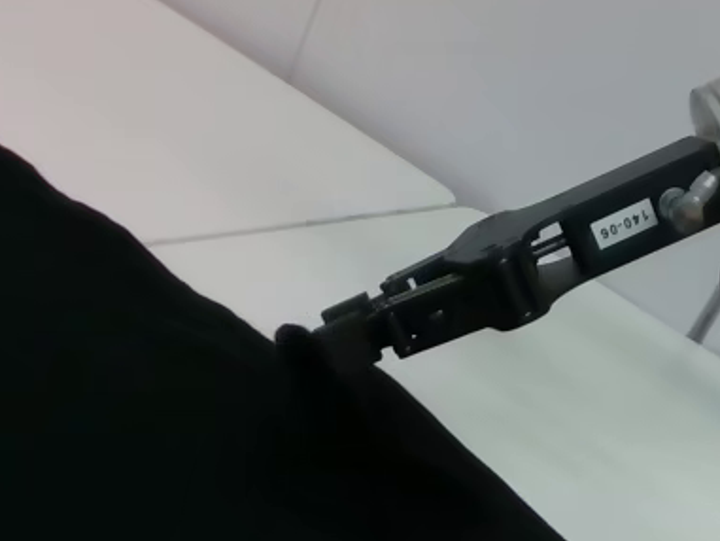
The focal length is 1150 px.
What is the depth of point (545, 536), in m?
0.465
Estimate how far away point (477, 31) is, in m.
0.862
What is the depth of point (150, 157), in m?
0.644
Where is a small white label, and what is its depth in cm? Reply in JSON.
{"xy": [637, 218], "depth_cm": 36.2}
